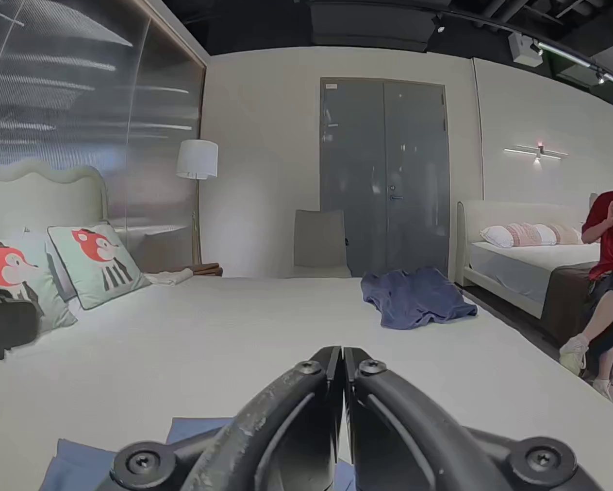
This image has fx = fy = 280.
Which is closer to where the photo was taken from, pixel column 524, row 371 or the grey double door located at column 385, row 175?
pixel column 524, row 371
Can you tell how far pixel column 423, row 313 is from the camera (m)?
approximately 0.756 m
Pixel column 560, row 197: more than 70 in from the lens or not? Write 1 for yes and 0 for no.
1
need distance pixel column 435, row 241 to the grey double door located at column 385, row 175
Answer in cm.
approximately 91.9 cm
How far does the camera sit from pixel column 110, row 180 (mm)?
approximately 1603 mm
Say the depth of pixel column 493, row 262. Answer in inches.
approximately 80.3 in
